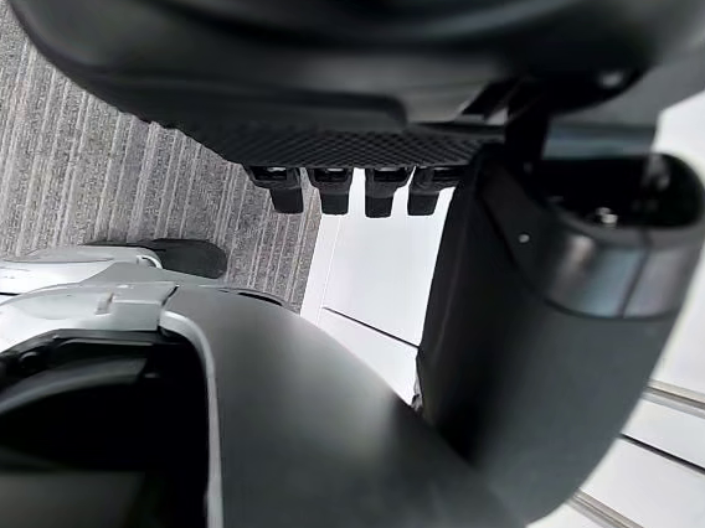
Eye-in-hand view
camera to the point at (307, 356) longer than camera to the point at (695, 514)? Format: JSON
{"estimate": false}
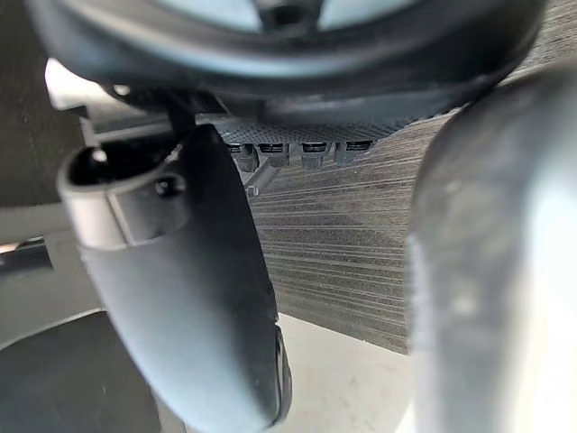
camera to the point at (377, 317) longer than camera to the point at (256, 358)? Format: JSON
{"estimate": true}
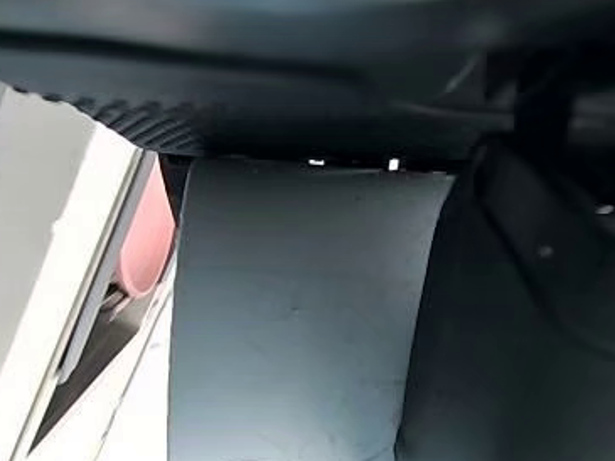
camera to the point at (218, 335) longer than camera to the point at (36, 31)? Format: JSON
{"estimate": true}
